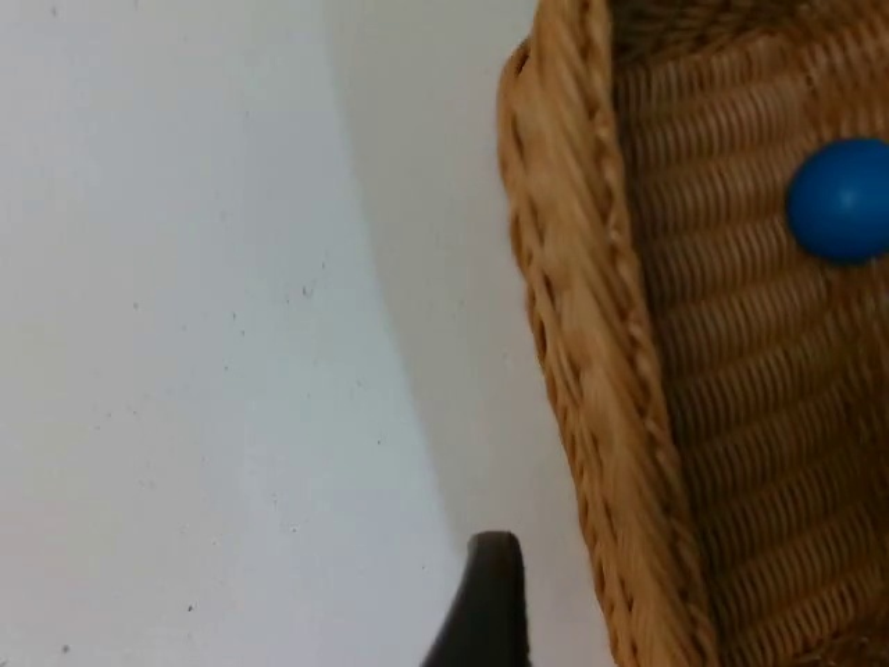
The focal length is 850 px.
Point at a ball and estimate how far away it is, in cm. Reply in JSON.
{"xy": [845, 200], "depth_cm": 31.6}
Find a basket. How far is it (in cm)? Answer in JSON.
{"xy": [584, 348], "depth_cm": 24.2}
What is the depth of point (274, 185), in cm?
24.8
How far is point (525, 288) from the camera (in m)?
0.283
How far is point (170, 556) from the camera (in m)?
0.233
